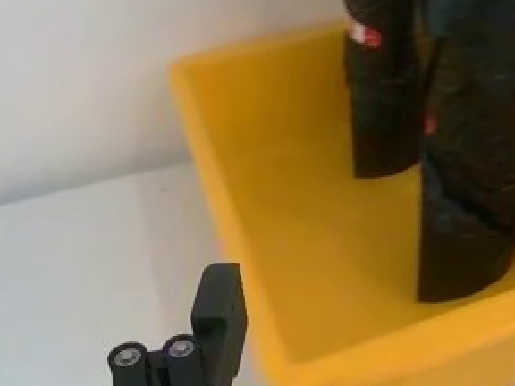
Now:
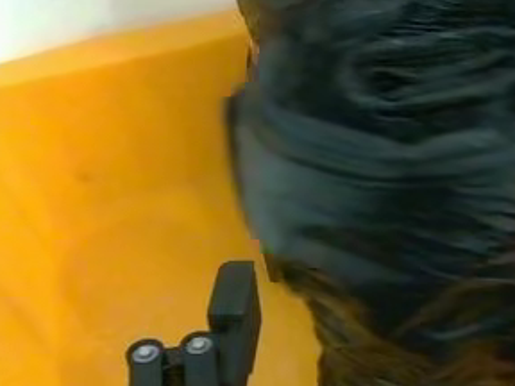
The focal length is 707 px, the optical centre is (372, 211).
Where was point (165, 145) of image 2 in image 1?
[283, 107]
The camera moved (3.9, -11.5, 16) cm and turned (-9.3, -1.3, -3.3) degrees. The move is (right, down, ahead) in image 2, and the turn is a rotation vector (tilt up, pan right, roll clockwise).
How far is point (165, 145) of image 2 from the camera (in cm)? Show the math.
Match in image 1: (283, 107)
Lens distortion: small
Corrected for the turn = (283, 107) rotated by (9.3, 1.3, 3.3) degrees = (306, -18)
Disparity in y = -18 - 145 = -163 px
Pixels from centre = -18 - 211 = -229 px
Depth = (focal length * move down - pixels from centre * move ahead) / disparity = (707 * (-11.5) - (-229) * 16) / (-163) = (-8130.5 - (-3664)) / (-163) = -4466.5 / (-163) = 27.4 cm
